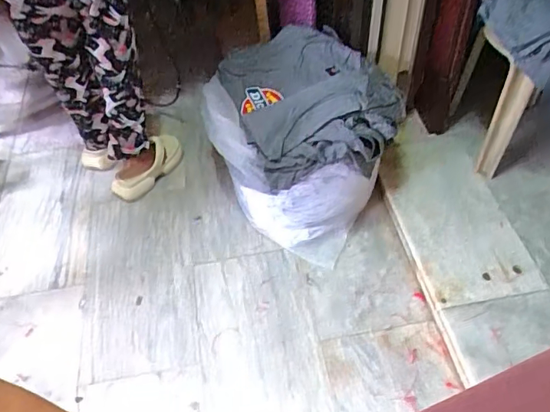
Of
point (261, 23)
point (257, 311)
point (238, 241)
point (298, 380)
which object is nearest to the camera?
point (298, 380)

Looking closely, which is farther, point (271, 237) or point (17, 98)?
point (17, 98)

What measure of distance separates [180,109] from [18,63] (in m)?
0.643

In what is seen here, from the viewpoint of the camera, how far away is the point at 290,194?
1.347 metres

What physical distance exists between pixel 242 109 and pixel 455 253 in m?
0.732

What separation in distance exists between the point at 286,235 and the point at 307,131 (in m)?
0.328

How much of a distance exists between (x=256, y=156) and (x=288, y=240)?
30.0 cm

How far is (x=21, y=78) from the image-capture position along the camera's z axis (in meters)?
1.910

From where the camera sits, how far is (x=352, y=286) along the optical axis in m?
1.386

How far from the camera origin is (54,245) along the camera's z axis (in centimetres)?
154.7

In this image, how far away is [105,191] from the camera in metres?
1.670

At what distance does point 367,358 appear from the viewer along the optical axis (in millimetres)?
1285

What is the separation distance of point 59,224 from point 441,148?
1.276 meters

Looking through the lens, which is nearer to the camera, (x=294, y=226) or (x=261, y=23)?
(x=294, y=226)

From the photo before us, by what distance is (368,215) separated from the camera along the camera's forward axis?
1.545 meters

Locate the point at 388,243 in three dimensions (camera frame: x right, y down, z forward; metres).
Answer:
(0.333, 0.109, 1.482)

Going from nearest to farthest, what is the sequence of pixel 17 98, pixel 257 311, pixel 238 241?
pixel 257 311
pixel 238 241
pixel 17 98

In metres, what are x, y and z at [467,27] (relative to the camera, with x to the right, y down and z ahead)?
(0.583, -0.542, 1.531)

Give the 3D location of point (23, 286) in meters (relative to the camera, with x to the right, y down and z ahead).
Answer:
(-0.715, 0.230, 1.439)

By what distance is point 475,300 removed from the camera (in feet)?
4.198

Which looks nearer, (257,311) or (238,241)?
(257,311)

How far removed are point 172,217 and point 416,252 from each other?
0.741 m

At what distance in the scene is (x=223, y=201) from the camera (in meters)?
1.597
